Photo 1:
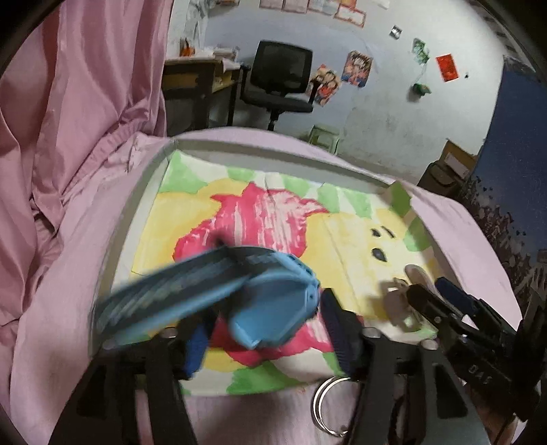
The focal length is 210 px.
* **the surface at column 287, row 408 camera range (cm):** 10
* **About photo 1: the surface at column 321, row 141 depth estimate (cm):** 168
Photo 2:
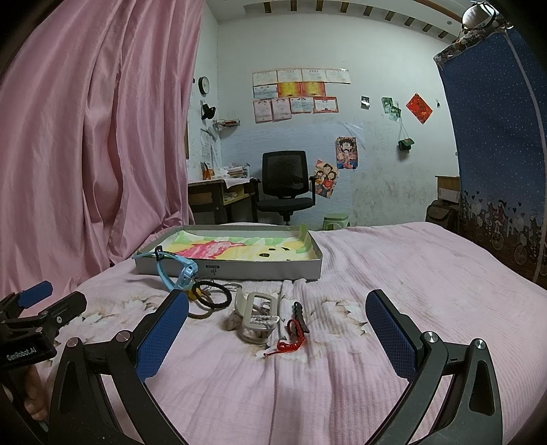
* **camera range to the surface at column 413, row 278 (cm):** 29
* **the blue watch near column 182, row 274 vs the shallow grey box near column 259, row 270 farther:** shallow grey box
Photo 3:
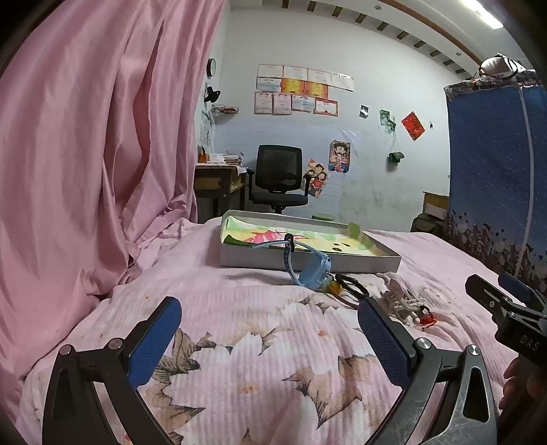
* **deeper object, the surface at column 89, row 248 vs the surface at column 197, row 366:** surface at column 89, row 248
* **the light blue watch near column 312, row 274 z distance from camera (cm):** 27
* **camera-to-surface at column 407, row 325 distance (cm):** 21
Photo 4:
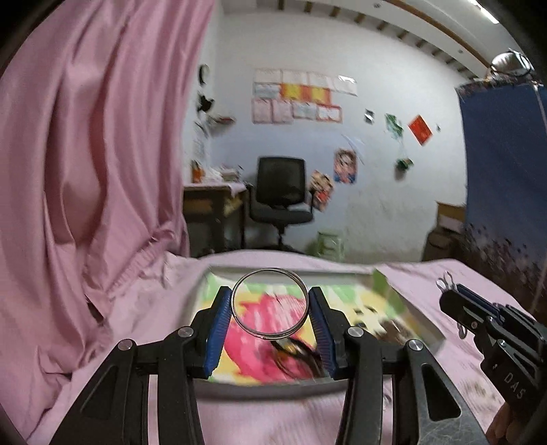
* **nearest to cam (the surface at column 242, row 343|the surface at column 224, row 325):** surface at column 224, row 325
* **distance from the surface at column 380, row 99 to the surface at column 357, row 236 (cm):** 167
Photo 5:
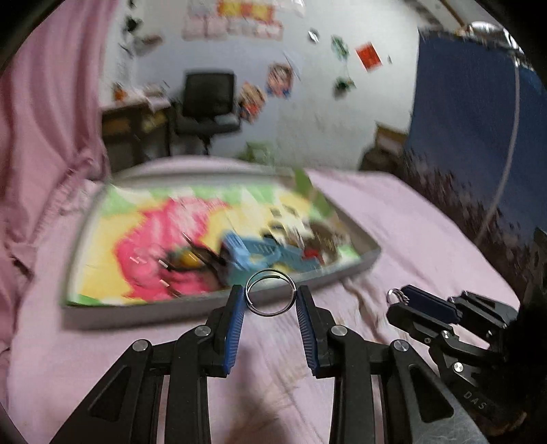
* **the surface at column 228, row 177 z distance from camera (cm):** 36
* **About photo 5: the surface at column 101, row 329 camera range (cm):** 12
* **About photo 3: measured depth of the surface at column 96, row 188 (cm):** 33
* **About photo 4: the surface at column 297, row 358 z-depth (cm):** 22
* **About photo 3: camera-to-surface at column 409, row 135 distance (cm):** 206
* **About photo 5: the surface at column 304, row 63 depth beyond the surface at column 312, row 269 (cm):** 136
